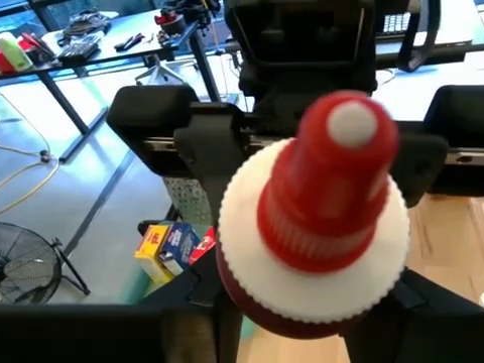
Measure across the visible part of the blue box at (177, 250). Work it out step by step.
True size ≈ 8.7 cm
Opposite edges: (168, 270), (189, 224)
Size in the image = √((189 - 168)² + (270 - 224)²) = 51 px
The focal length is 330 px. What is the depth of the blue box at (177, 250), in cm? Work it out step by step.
Depth = focal length · true size / size in the image = 330 · 8.7 / 51 = 56.3 cm
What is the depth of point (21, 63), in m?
2.084
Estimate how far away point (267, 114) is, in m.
0.152
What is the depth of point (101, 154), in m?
2.699
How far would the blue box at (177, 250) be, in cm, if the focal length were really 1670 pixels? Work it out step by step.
Depth = focal length · true size / size in the image = 1670 · 8.7 / 51 = 284.9 cm
